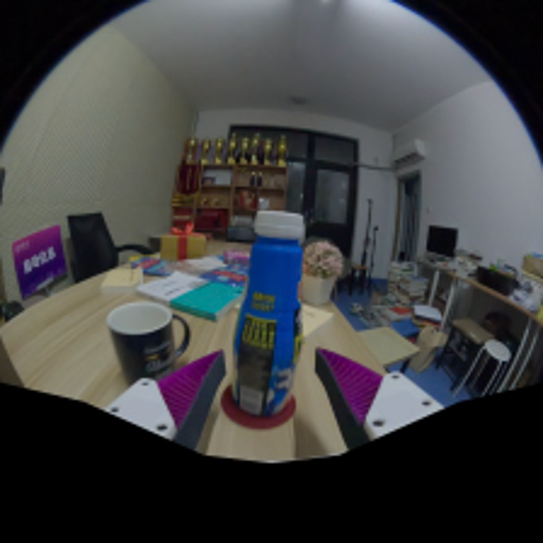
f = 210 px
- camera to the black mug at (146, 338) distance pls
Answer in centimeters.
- That's 16.3 centimeters.
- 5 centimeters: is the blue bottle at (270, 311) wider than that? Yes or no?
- no
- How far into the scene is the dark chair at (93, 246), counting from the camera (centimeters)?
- The depth is 110.9 centimeters.
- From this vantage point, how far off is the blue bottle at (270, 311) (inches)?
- The blue bottle at (270, 311) sits about 4.9 inches away.
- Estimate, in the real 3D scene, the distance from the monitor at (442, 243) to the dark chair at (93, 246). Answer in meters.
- 3.540 meters or so.
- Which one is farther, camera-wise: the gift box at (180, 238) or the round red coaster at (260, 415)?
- Looks like the gift box.
